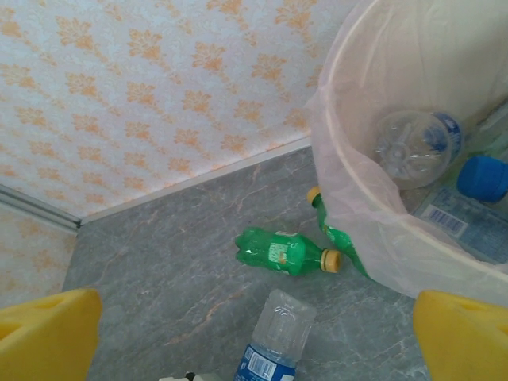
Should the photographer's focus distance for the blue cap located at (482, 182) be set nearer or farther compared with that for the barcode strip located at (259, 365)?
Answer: nearer
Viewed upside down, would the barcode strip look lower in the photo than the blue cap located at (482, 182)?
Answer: no
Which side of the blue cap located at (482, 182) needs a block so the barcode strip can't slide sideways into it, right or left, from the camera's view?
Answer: left
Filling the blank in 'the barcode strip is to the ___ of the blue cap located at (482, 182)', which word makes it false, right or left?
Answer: right
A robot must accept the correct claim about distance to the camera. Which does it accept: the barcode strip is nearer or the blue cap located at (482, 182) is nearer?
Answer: the blue cap is nearer
